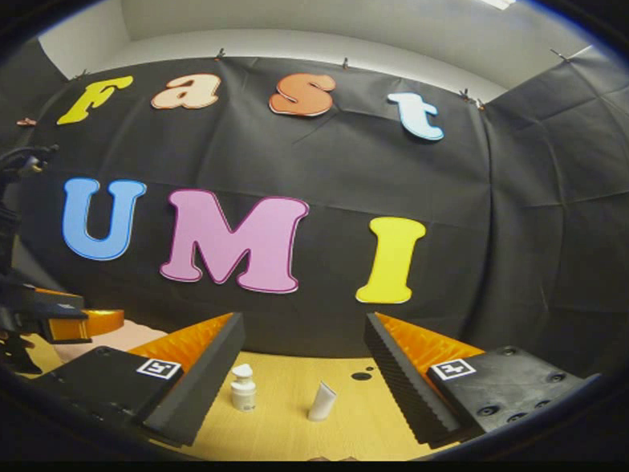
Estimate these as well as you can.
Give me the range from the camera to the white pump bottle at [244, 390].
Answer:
Seen from the camera, the white pump bottle at [244, 390] lies at a depth of 37.1 centimeters.
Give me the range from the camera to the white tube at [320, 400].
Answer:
Seen from the camera, the white tube at [320, 400] lies at a depth of 40.1 centimeters.
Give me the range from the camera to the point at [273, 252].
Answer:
Seen from the camera, the point at [273, 252] lies at a depth of 66.6 centimeters.
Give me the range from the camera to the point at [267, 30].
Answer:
Seen from the camera, the point at [267, 30] lies at a depth of 128.3 centimeters.
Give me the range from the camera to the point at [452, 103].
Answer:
Seen from the camera, the point at [452, 103] lies at a depth of 82.8 centimeters.
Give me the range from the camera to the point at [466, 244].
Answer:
Seen from the camera, the point at [466, 244] lies at a depth of 76.2 centimeters.
